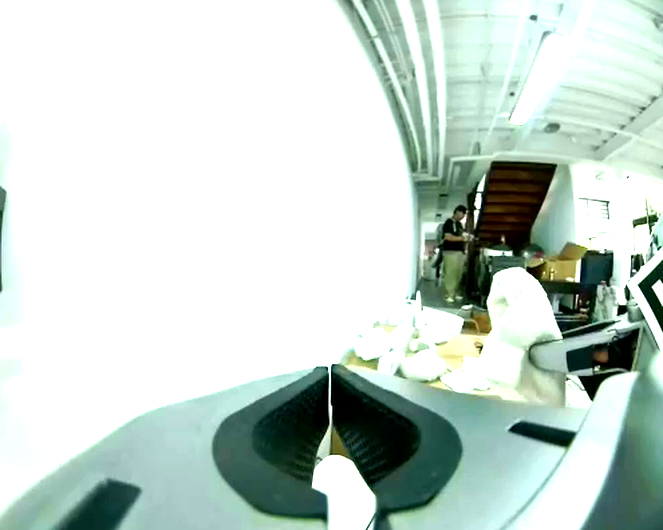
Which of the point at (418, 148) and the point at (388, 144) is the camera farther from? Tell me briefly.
The point at (418, 148) lies farther out.
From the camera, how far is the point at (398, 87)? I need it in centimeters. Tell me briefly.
Approximately 130.4 cm.
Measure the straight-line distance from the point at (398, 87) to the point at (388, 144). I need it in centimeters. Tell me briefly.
approx 52.1 cm
